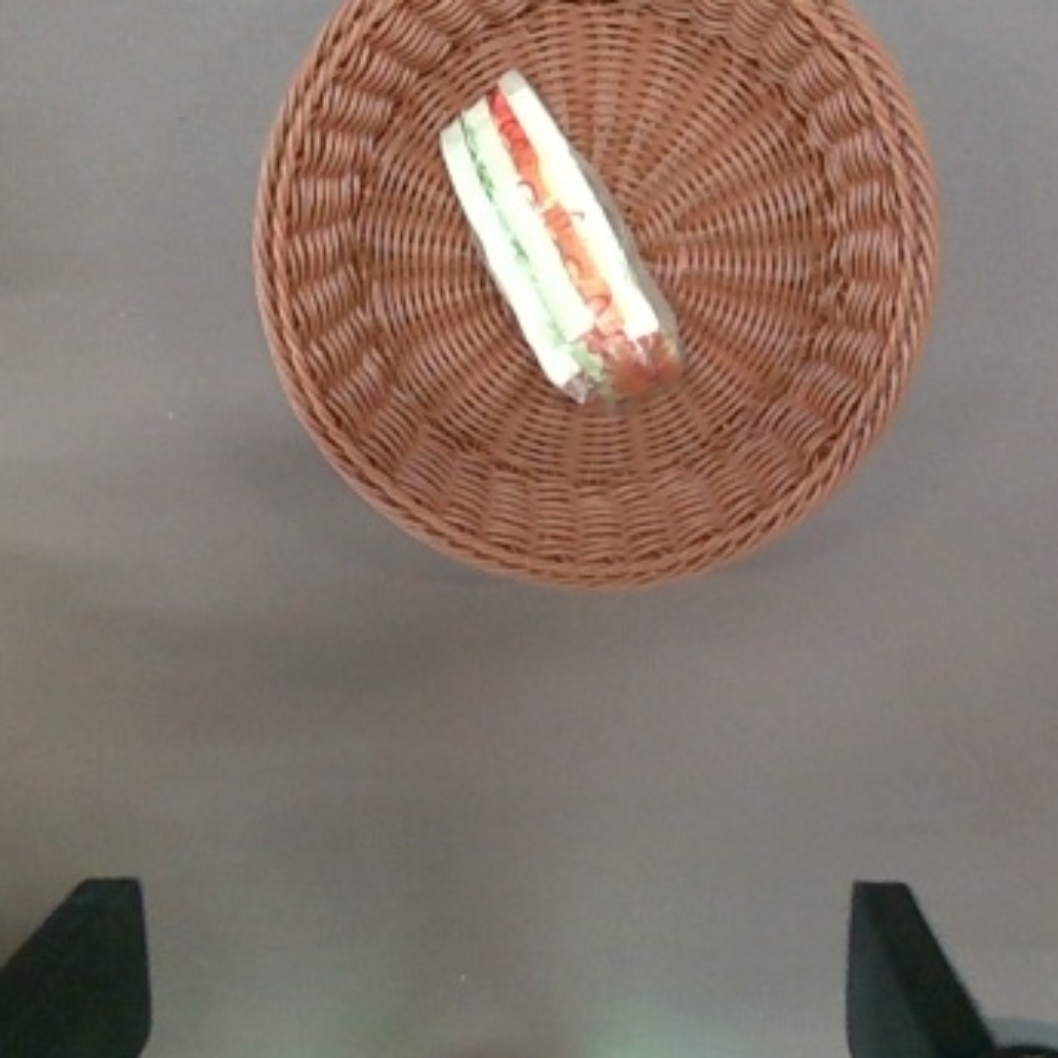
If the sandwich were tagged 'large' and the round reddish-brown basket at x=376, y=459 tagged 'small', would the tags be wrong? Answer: yes
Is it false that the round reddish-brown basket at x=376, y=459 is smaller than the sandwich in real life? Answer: yes
